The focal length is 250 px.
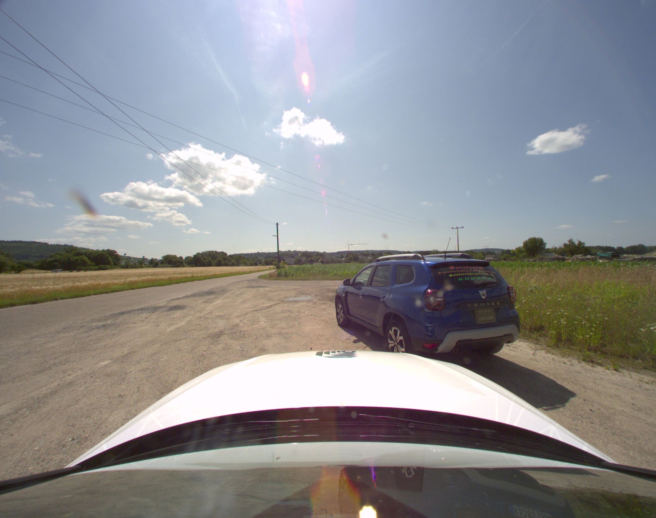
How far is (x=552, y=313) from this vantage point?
488 centimetres

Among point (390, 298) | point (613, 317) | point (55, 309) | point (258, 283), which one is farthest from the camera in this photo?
point (258, 283)

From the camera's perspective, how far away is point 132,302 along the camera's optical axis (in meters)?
10.3

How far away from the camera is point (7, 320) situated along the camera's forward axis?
7048 millimetres

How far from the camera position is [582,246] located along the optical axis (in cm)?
6148

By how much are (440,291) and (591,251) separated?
87.4 m

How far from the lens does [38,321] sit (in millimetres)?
6796

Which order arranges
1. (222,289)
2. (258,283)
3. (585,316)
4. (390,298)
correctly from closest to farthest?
(390,298) < (585,316) < (222,289) < (258,283)

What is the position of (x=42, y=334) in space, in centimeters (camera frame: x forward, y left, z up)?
(572, 675, -177)

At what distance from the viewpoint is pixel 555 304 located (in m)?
5.38

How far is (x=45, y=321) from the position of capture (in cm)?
675

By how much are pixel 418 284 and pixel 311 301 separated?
6942mm

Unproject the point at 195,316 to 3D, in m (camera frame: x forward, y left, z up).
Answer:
(7.64, 4.26, -1.79)

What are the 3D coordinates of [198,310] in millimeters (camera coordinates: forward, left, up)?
(8529, 4652, -1816)

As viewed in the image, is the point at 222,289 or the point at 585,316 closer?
the point at 585,316

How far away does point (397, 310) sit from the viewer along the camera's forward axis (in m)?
3.51

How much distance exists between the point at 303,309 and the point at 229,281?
1621 cm

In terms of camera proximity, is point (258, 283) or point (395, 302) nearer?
point (395, 302)

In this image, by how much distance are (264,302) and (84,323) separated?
5.12 m

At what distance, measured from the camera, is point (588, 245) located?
62.5 m

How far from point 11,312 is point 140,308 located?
3.78m

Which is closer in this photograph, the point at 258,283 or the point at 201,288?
the point at 201,288

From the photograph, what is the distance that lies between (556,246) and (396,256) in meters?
81.6
